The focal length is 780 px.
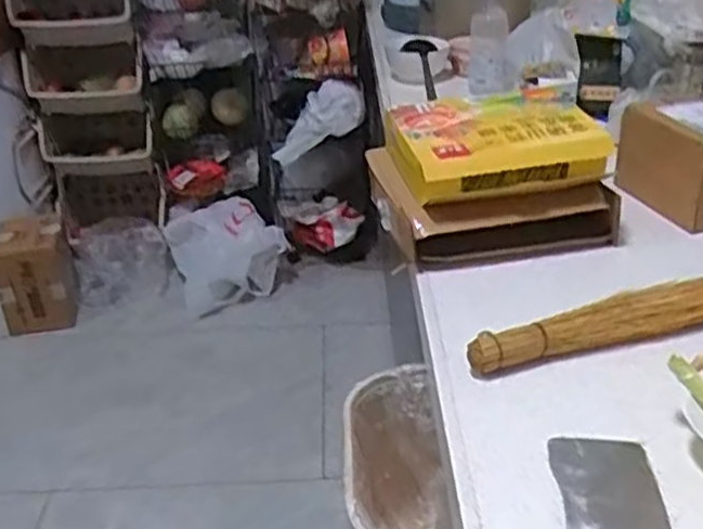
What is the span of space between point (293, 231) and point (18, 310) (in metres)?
0.81

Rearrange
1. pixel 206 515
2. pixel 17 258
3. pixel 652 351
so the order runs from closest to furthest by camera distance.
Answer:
1. pixel 652 351
2. pixel 206 515
3. pixel 17 258

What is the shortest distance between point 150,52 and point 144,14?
175mm

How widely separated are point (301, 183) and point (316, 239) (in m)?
0.19

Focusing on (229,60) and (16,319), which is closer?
(16,319)

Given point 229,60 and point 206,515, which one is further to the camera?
point 229,60

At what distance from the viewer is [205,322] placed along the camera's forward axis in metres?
2.24

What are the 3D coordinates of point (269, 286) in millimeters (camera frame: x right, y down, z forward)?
(-251, 68, 2386)

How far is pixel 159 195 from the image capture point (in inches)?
111.72

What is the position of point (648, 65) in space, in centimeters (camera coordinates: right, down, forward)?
(56.9, -38.1, 149.6)

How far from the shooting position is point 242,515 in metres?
1.63

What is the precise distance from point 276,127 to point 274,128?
2.3cm

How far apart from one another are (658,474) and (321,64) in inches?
73.29

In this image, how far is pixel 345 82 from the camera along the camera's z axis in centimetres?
221.0

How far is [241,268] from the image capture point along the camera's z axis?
7.627 ft

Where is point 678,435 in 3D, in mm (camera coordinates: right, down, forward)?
(287, 149, 682)

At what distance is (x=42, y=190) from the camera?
8.006 ft

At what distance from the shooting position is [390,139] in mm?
1033

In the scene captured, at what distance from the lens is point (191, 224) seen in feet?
7.18

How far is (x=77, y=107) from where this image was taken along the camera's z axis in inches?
96.22

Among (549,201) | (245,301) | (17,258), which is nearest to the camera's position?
(549,201)

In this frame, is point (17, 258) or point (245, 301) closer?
point (17, 258)

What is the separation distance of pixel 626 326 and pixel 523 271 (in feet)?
0.61
